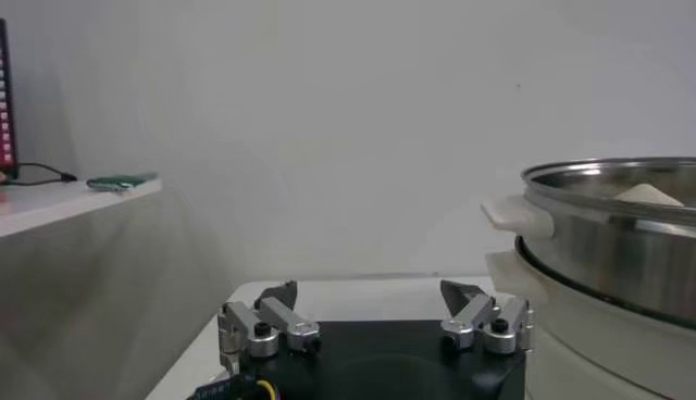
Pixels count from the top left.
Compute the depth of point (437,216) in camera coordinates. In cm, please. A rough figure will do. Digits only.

63

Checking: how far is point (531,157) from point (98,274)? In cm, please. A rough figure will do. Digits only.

84

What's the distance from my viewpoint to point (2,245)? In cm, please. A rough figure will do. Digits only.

71

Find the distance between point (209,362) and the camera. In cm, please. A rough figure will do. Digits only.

44

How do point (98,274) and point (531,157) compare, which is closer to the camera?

point (531,157)

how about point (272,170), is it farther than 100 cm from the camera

nope

